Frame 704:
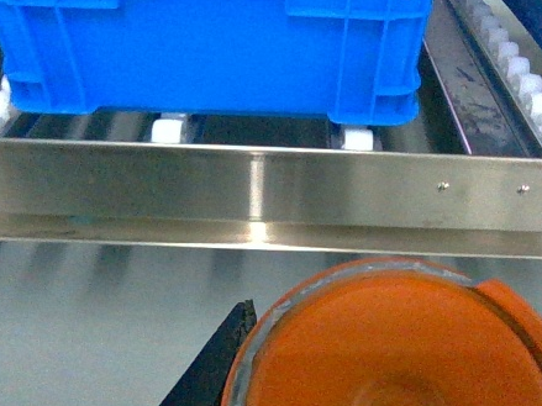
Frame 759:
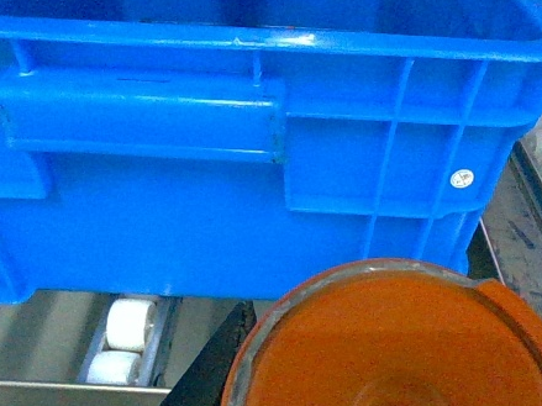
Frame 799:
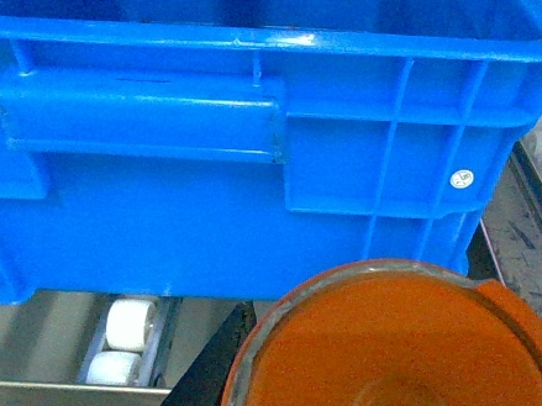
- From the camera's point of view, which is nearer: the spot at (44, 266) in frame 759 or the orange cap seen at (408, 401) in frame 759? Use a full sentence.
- Of the two, the spot at (44, 266) in frame 759 and the orange cap seen at (408, 401) in frame 759, the one nearest the camera is the orange cap seen at (408, 401) in frame 759.
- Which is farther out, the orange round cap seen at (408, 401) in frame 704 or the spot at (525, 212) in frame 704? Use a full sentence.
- Between the spot at (525, 212) in frame 704 and the orange round cap seen at (408, 401) in frame 704, the one that lies farther from the camera is the spot at (525, 212) in frame 704.
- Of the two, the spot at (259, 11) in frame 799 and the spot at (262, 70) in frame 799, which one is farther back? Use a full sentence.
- Between the spot at (259, 11) in frame 799 and the spot at (262, 70) in frame 799, the object deeper in the scene is the spot at (259, 11) in frame 799.
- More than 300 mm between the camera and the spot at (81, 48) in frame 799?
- No.
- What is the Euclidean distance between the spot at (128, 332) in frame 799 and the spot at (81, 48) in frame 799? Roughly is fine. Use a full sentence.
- The distance of the spot at (128, 332) in frame 799 from the spot at (81, 48) in frame 799 is about 163 mm.
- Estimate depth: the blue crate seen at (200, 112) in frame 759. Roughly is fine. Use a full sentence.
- The camera is separated from the blue crate seen at (200, 112) in frame 759 by 173 mm.
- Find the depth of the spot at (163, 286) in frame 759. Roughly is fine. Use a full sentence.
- From the lens, the spot at (163, 286) in frame 759 is about 270 mm away.
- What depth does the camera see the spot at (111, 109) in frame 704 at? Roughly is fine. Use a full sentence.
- The estimated depth of the spot at (111, 109) in frame 704 from the camera is 381 mm.
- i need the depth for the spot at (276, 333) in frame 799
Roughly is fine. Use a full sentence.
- The camera's distance to the spot at (276, 333) in frame 799 comes out to 66 mm.
